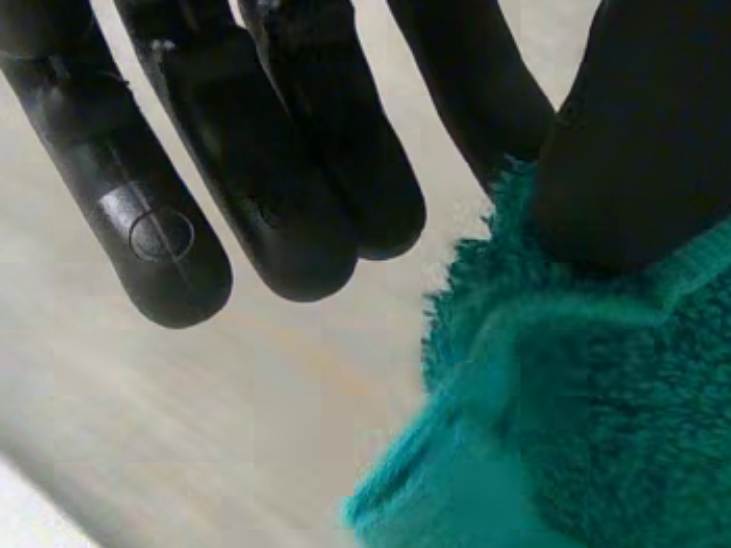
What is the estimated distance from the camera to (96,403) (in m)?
0.653

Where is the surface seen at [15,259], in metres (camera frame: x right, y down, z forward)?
(-0.292, -0.012, 0.690)

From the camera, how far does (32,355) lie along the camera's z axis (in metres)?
0.676

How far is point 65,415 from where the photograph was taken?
66.0cm

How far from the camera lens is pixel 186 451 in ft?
2.047

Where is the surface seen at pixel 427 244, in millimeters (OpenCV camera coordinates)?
(45, -20, 581)

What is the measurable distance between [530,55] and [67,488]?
48.7 cm

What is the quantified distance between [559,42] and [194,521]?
0.439 meters

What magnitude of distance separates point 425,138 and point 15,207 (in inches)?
14.00

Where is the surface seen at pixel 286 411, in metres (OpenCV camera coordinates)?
(-0.058, 0.101, 0.601)

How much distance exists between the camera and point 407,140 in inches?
23.36

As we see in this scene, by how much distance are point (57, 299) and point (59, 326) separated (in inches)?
0.88

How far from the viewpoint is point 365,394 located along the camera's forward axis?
584 mm

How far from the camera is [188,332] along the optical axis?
0.634 metres

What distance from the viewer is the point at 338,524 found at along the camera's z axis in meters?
0.581

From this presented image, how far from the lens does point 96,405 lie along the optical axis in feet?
2.140
